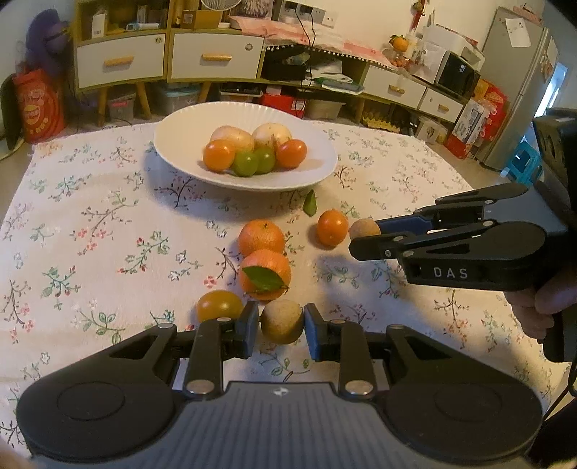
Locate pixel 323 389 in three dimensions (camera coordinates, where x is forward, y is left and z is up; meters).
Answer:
(0.061, -0.011, -0.036)

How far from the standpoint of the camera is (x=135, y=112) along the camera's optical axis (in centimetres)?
94.8

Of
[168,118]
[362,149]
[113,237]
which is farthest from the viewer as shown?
[362,149]

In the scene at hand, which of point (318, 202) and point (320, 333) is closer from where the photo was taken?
point (320, 333)

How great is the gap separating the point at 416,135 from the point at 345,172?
59.22 inches

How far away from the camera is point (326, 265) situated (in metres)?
0.240

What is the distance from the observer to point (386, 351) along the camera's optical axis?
89 millimetres

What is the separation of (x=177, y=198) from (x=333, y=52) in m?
1.142

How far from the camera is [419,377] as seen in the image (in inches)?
2.31

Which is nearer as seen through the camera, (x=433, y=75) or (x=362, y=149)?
(x=362, y=149)

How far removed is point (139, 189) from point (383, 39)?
1680 millimetres

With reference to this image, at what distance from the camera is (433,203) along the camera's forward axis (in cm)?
35.6

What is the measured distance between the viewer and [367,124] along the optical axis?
1369 mm

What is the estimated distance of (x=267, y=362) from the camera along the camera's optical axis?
0.171 metres

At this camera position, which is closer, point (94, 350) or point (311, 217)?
point (94, 350)

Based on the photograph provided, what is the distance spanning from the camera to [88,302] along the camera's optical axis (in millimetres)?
161

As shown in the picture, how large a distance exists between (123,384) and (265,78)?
3.945 feet

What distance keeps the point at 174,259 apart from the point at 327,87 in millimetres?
1174

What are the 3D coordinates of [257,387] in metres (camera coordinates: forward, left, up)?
(0.061, 0.006, -0.036)

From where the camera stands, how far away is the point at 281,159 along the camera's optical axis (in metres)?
0.286

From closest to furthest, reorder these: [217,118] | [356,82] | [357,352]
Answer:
[357,352] < [217,118] < [356,82]

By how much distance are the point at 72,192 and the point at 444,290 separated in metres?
0.410

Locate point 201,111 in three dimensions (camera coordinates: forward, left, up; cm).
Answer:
(31.4, 10.5, 18.1)
